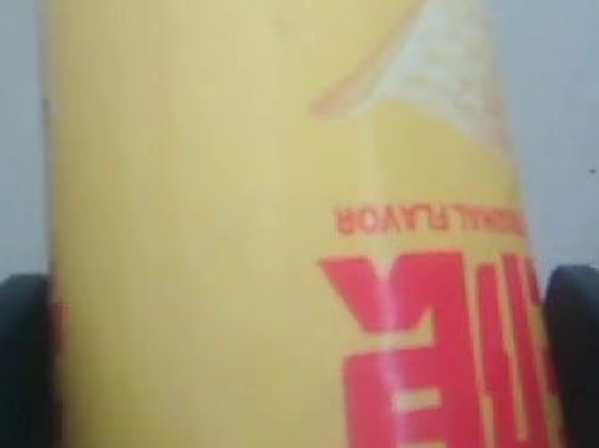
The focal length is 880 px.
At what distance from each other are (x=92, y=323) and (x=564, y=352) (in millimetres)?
57

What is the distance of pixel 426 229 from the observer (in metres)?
0.086

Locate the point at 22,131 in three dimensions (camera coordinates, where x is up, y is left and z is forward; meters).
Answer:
(0.024, 0.072, 0.229)

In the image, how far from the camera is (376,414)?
82mm

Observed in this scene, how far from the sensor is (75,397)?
0.315ft

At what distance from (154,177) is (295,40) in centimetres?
1.9

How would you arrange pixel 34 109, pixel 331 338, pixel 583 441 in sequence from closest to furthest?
pixel 331 338
pixel 583 441
pixel 34 109

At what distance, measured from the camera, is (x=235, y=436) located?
82 millimetres

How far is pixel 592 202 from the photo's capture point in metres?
0.192

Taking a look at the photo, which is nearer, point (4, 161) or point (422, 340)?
point (422, 340)

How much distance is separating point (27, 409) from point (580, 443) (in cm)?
6.6

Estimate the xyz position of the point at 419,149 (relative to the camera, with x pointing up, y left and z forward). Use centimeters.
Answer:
(0.7, -1.2, 8.7)

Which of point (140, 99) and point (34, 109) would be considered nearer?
point (140, 99)

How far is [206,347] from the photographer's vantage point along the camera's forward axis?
0.273 feet

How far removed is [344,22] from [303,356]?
0.033m

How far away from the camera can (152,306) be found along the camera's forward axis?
8.6 cm

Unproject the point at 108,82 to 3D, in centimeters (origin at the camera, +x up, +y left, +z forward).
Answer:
(1.5, 2.0, 9.0)

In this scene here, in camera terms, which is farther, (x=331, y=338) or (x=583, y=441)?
(x=583, y=441)

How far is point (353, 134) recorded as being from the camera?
8.4 cm

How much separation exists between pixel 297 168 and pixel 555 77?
126 mm

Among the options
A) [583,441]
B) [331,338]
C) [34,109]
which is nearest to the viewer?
[331,338]

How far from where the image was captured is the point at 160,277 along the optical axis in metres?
0.086
